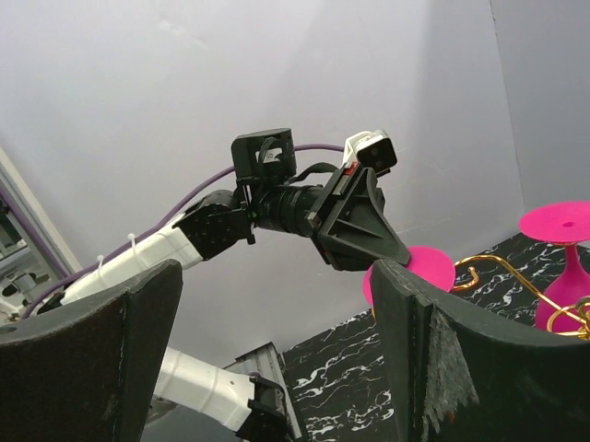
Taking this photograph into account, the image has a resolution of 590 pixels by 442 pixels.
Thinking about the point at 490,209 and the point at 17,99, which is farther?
the point at 490,209

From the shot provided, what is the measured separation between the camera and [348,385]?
0.685 meters

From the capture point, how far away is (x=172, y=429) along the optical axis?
0.755 meters

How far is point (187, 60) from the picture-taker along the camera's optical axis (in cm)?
68.0

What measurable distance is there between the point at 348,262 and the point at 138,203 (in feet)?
1.741

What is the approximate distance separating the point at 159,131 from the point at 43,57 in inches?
8.73

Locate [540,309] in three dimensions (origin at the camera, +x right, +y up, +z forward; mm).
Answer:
(250, -87, 366)

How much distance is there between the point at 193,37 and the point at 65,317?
71.1cm

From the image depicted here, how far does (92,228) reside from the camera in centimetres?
72.5

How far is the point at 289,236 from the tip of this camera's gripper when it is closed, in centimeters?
66.8

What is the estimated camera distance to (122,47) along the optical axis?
65.2 centimetres

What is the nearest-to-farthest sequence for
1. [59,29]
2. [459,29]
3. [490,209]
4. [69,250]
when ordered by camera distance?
[59,29]
[69,250]
[459,29]
[490,209]

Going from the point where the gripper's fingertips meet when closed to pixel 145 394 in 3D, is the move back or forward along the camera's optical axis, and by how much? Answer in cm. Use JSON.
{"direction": "back", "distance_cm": 3.9}

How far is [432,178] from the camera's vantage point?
85.8 cm

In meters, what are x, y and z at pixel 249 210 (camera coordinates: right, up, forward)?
(-0.054, 0.016, 0.421)

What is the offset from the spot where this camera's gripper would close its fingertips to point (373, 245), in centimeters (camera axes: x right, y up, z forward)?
(7.9, -0.2, 18.1)

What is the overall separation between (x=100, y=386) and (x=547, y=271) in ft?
2.948

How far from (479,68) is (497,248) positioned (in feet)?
1.419

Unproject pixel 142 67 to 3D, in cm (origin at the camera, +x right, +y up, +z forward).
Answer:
(-28.4, 29.1, 66.7)

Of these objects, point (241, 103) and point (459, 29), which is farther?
point (459, 29)

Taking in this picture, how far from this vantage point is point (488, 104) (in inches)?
32.97

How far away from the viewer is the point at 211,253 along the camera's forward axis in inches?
16.76

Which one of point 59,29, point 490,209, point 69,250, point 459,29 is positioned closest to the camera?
point 59,29

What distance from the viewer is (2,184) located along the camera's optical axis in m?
0.643

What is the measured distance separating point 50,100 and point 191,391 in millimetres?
567

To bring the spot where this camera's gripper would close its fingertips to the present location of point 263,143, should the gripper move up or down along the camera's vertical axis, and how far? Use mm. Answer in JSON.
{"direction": "up", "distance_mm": 105}

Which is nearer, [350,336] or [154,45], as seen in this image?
[154,45]
